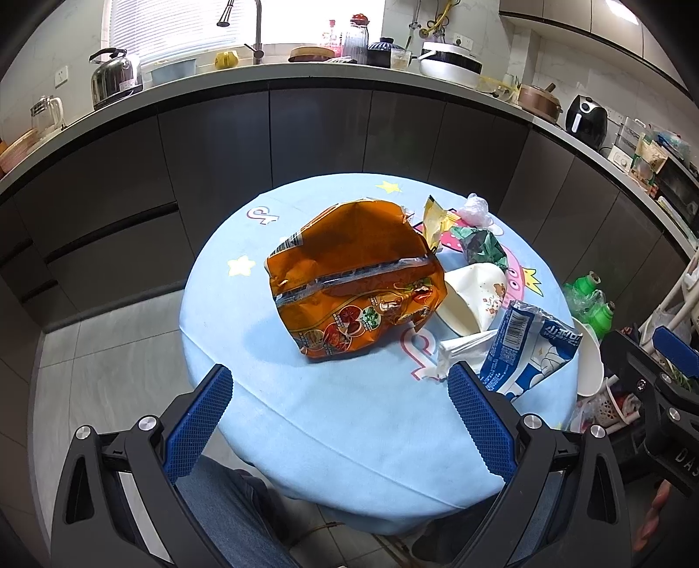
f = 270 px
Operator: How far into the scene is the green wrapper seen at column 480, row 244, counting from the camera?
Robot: Roughly 30.8 cm.
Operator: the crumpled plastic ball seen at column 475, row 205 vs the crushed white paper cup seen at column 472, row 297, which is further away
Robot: The crumpled plastic ball.
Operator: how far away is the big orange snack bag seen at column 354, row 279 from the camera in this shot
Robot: Roughly 23.6 cm.
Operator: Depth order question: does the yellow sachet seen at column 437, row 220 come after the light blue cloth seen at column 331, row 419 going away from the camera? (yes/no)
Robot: Yes.
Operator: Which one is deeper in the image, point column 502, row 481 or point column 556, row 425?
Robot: Point column 556, row 425.
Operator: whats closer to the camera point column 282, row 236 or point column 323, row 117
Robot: Point column 282, row 236.
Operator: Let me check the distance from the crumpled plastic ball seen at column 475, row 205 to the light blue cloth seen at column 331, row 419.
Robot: Roughly 40.5 cm.
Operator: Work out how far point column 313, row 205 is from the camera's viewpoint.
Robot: Roughly 42.3 cm.
